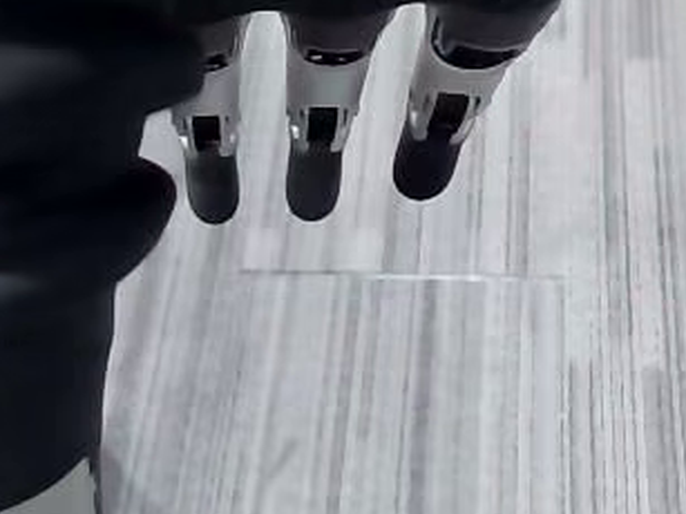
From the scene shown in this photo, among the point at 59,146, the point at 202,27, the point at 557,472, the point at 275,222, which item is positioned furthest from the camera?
the point at 275,222

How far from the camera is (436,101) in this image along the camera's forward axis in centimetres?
15.5

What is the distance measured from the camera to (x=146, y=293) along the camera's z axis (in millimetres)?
739

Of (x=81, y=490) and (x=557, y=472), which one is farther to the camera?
(x=557, y=472)

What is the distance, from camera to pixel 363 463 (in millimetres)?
628

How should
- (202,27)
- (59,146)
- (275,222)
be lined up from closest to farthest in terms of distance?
1. (59,146)
2. (202,27)
3. (275,222)

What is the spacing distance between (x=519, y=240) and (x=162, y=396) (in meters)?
0.40

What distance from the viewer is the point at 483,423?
0.63 metres

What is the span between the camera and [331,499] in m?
0.61

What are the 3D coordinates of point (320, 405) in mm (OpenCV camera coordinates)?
(-22, 147, 657)

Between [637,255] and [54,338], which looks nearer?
[54,338]

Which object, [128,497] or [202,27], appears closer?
[202,27]

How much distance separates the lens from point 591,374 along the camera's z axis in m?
0.65

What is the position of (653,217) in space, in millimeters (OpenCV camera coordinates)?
(292, -34, 707)

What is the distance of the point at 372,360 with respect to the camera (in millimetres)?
673

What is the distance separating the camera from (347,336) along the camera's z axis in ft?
2.25

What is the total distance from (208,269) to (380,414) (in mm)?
251

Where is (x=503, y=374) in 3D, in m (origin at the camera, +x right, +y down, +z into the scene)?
(0.148, 0.111, 0.653)

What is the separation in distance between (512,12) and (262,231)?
66.2 cm

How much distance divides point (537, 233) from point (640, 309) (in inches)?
4.58

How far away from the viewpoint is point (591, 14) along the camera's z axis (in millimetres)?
828

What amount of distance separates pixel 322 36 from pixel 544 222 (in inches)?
24.37

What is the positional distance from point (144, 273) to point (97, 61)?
735mm
